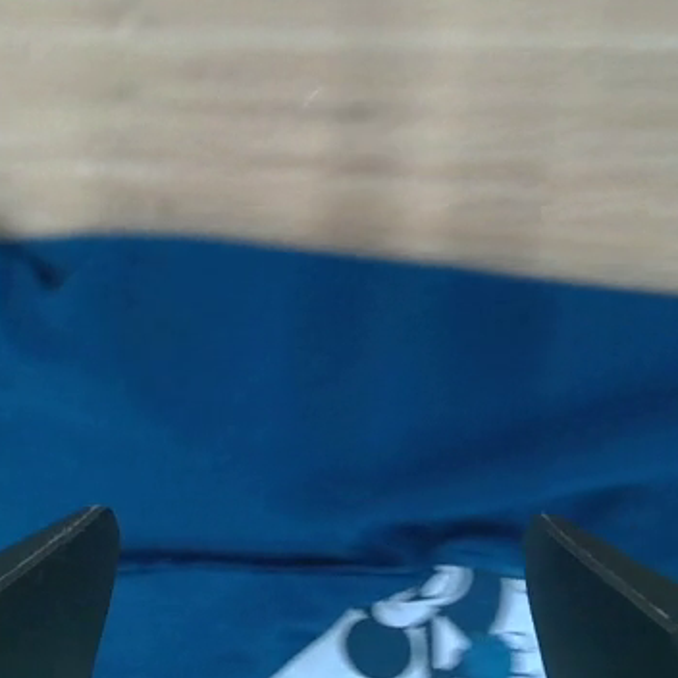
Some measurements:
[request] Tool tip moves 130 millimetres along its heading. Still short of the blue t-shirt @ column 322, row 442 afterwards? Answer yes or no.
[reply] No
